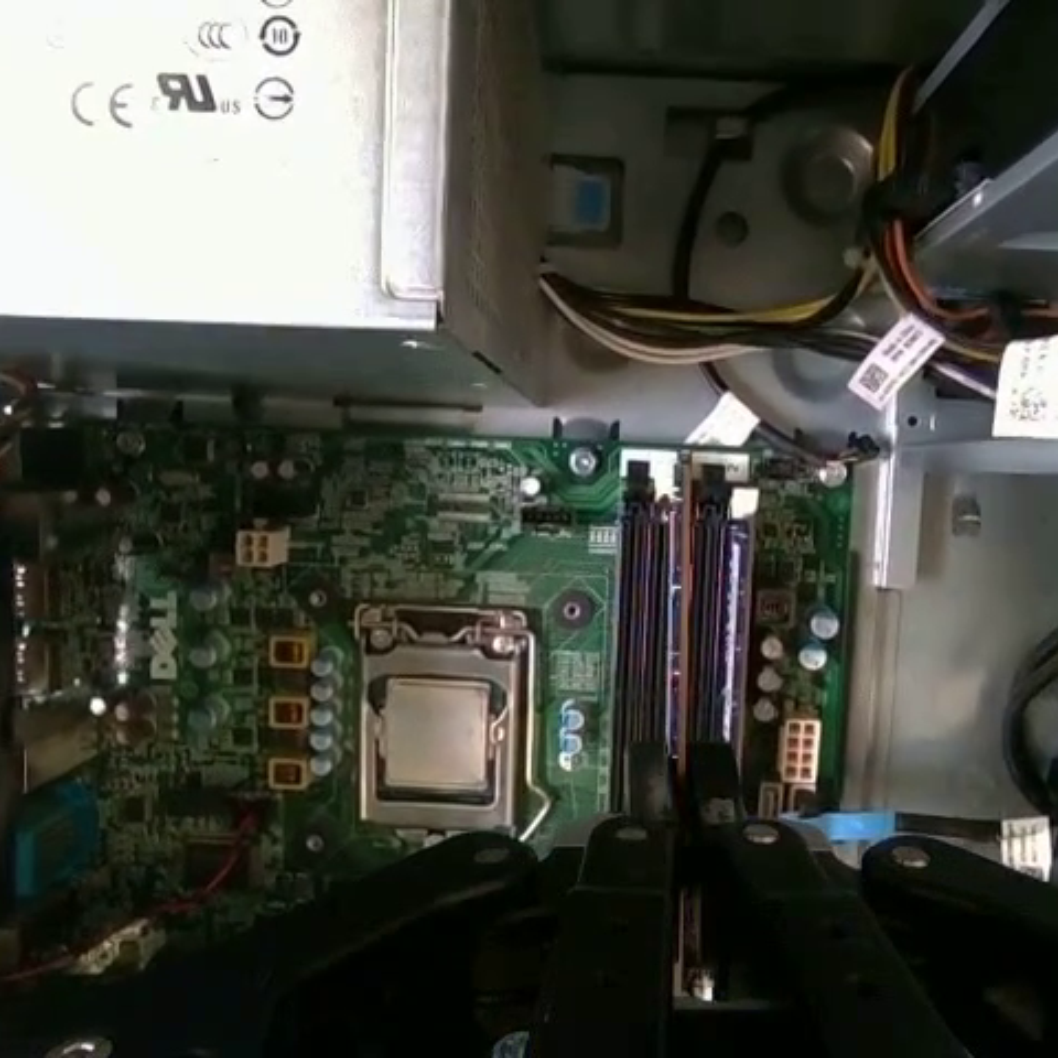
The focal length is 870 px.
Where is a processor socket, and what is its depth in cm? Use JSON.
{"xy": [450, 671], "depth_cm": 25.3}
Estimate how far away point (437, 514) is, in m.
0.254
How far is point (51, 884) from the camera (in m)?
0.249
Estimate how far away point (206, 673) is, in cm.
25.8
